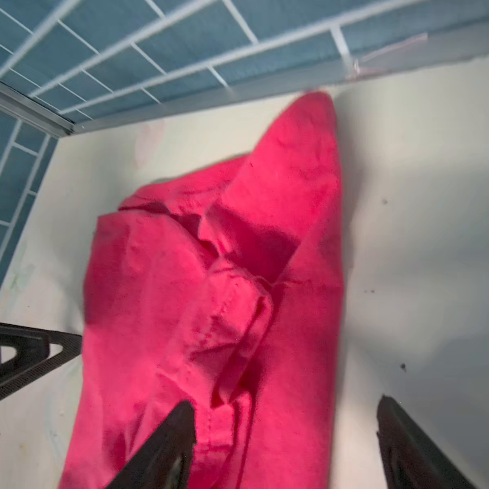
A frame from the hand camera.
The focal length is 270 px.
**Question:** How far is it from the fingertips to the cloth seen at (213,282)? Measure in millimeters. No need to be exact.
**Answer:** About 60 millimetres.

